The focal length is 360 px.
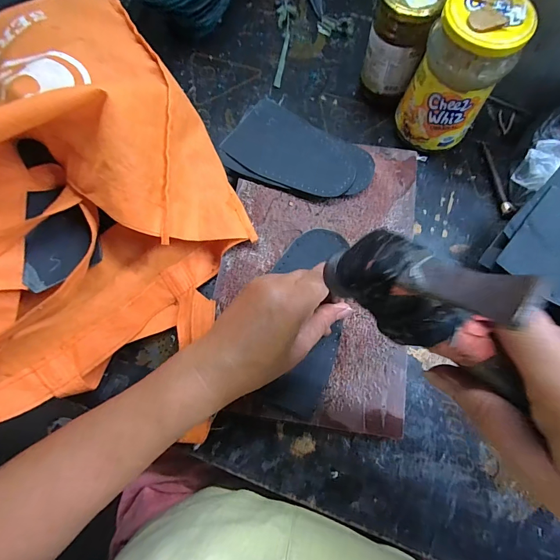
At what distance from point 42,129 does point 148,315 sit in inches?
6.99

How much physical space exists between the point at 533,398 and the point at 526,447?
2.7 centimetres

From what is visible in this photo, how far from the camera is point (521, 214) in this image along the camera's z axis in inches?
12.83

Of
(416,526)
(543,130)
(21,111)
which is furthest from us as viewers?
(543,130)

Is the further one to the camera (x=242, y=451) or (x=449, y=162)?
(x=449, y=162)

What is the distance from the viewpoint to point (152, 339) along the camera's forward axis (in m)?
0.341

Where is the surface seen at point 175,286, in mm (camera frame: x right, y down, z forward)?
(-102, 7, 348)

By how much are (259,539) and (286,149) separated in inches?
13.47

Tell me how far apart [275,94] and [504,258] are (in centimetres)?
30.9

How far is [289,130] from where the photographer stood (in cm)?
37.8

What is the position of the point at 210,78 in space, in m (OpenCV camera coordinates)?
(-0.085, -0.248, 0.440)

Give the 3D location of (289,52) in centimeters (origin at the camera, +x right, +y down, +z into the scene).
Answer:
(1.2, -28.5, 44.7)

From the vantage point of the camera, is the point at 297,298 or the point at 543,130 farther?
the point at 543,130

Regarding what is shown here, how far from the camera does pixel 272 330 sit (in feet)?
0.822

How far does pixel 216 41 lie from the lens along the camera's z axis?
0.456 metres

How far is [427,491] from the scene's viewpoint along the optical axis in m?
0.302

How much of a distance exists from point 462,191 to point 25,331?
44.3 centimetres

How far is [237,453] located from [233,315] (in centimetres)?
13.3

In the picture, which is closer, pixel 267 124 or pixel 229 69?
pixel 267 124

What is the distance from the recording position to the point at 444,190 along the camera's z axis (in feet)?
1.280

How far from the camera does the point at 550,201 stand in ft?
1.053

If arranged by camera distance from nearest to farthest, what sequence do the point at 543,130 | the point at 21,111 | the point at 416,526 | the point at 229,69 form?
the point at 21,111 → the point at 416,526 → the point at 543,130 → the point at 229,69

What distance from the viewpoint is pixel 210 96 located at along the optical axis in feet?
1.414
